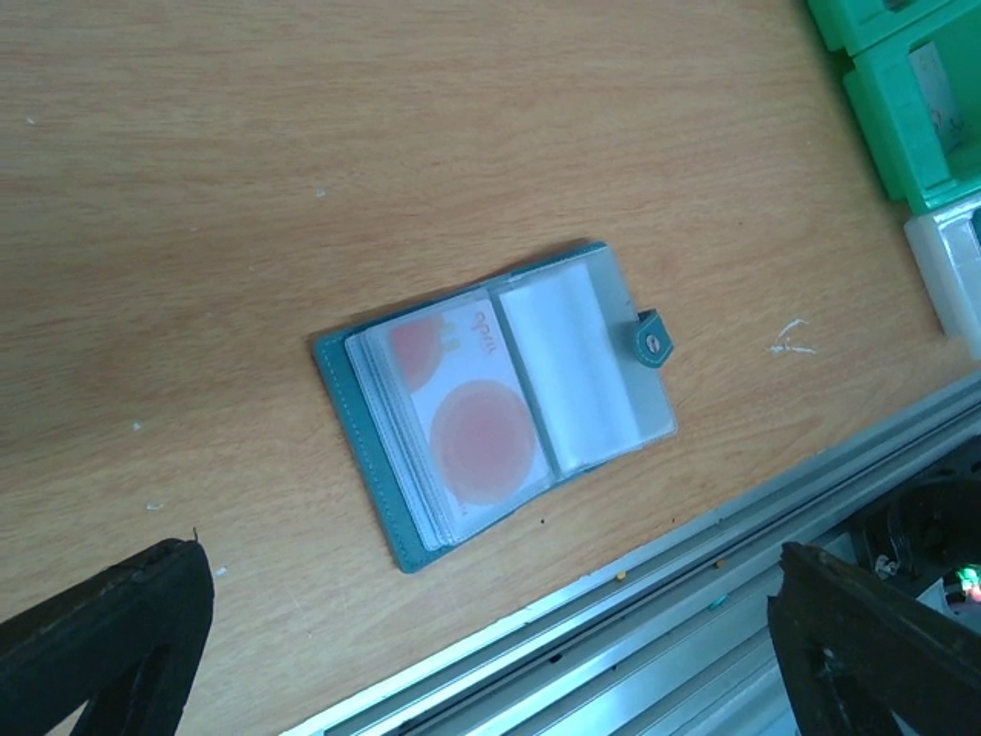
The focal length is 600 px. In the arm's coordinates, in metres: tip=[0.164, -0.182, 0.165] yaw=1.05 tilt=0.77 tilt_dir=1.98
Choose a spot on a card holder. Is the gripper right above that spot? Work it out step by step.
Card holder: at (488, 394)
Going straight down, the gripper lands at: (287, 497)
Gap right in the image ≈ 0.080 m
Gap up in the image ≈ 0.044 m
Image right, in the arm's axes = (cos(yaw), sin(yaw)) = (cos(1.05), sin(1.05)) = (0.498, 0.867)
Image up, in the arm's axes = (-sin(yaw), cos(yaw)) = (-0.867, 0.498)
Move = gap right × image right + gap up × image up = 0.080 × (0.498, 0.867) + 0.044 × (-0.867, 0.498) = (0.002, 0.091) m
Goal = tip + move = (0.164, -0.182) + (0.002, 0.091) = (0.166, -0.091) m
Length of the move = √(0.002² + 0.091²) = 0.091 m
Lined up (within 0.02 m)? 0.091 ≥ 0.02, so no
